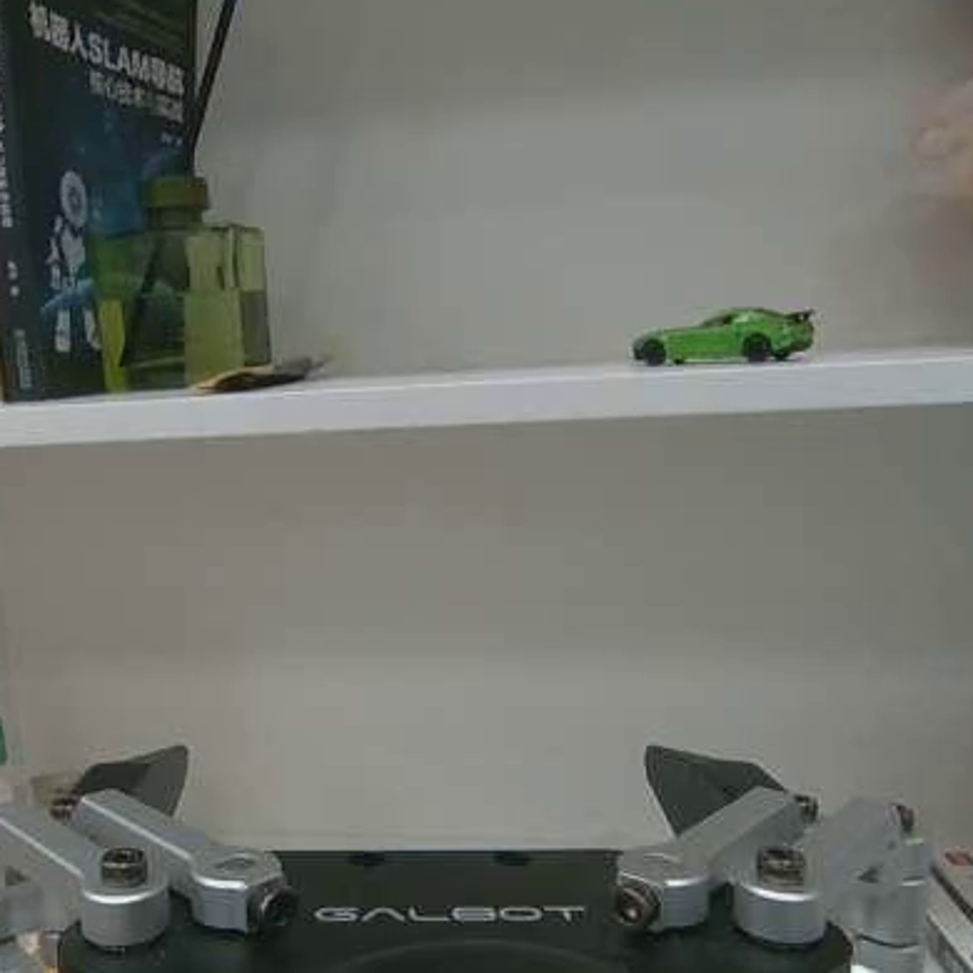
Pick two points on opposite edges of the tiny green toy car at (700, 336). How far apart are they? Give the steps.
Physical size: about 8.0 cm
Edges: (634, 339), (813, 333)
Size in the image = sqrt((813 - 634)^2 + (339 - 333)^2) = 179 px
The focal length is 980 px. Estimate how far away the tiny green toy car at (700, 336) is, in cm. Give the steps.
Depth = focal length * physical size / size in the image = 980 * 8.0 / 179 = 43.8 cm
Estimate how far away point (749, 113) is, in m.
0.592
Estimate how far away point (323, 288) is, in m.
0.660
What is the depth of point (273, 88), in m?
0.638
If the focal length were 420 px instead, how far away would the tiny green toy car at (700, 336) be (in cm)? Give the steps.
Depth = focal length * physical size / size in the image = 420 * 8.0 / 179 = 18.8 cm
